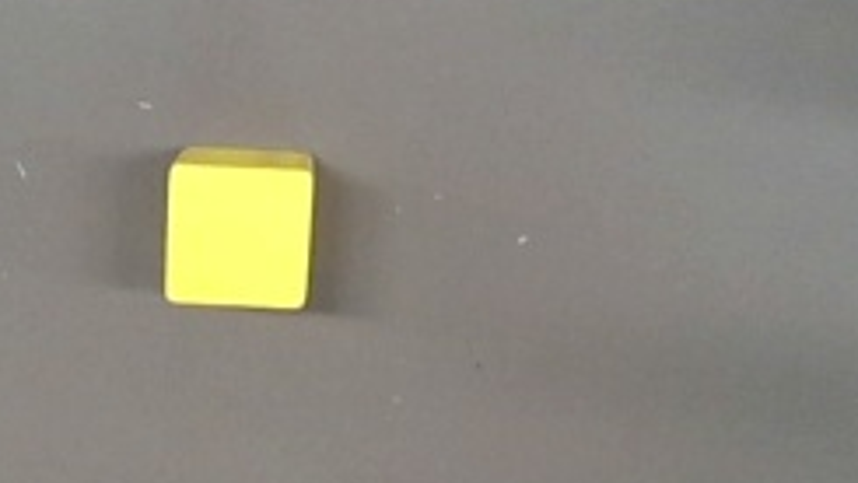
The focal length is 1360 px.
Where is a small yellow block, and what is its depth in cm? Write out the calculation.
Pixel: (239, 204)
Edge pixels: (235, 307), (243, 153)
Span in the image = √((243 − 235)² + (307 − 153)²) = 154 px
Actual span ≈ 5.4 cm
Depth = focal length × actual span ÷ span in the image = 1360 × 5.4 ÷ 154 = 47.7 cm
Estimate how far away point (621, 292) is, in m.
0.520
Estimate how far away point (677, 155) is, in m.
0.507
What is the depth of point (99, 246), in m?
0.525
